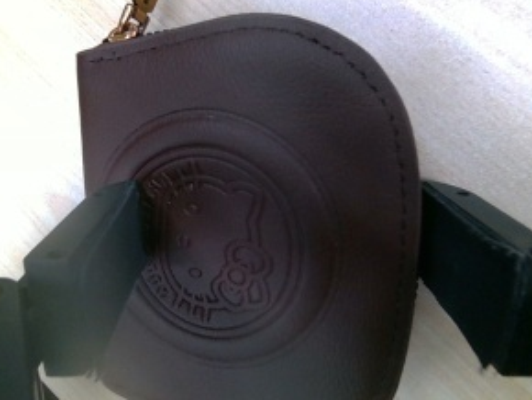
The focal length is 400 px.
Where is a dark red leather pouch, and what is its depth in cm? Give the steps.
Position in the image: (243, 112)
Edges: (147, 216), (418, 200)
Span in pixels = sqrt((418 - 147)**2 + (216 - 200)**2) = 271 px
Real span ~ 5.9 cm
Distance = focal length * real span / span in pixels = 400 * 5.9 / 271 = 8.7 cm
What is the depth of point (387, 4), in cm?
9.6
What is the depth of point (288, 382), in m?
0.096
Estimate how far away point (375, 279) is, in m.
0.085
